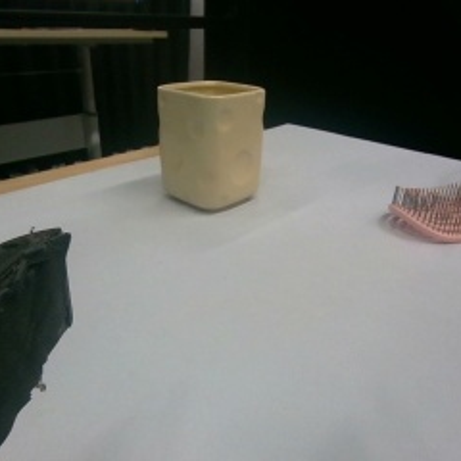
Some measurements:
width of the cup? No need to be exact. 10 centimeters.
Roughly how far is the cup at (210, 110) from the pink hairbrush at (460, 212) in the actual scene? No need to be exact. 25 centimeters.
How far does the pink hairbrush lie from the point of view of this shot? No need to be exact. 39 centimeters.
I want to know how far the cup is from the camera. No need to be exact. 35 centimeters.
